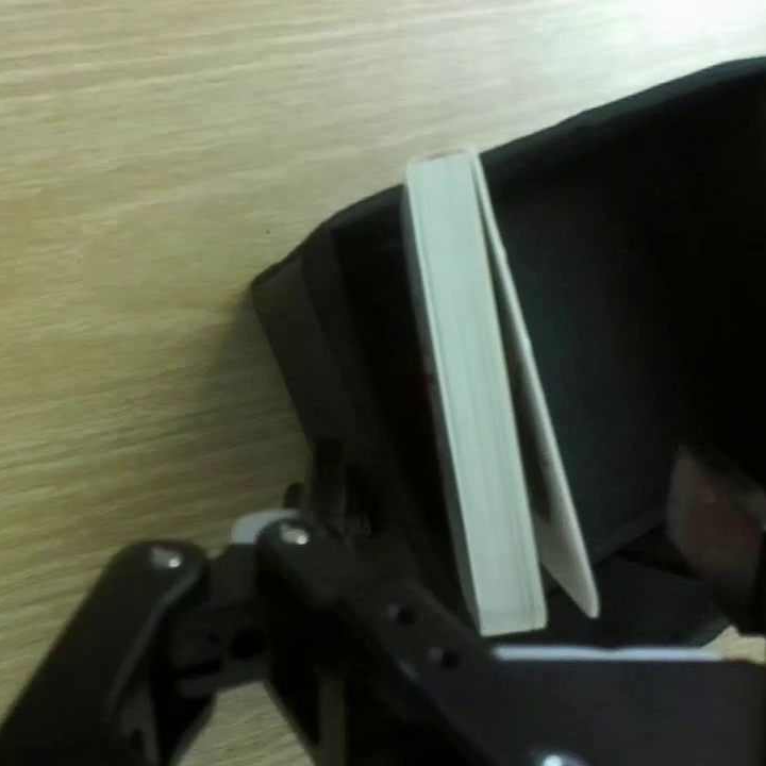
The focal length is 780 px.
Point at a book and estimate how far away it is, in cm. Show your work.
Position in the image: (506, 493)
Edges: (414, 161), (540, 627)
Apparent size = √((540 - 414)² + (627 - 161)²) = 483 px
Physical size ≈ 8.5 cm
Depth = focal length · physical size / apparent size = 780 · 8.5 / 483 = 13.7 cm
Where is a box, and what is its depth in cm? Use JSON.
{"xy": [710, 317], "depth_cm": 27.8}
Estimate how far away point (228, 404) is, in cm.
22.8
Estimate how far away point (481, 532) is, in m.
0.14
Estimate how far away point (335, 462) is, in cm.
15.0
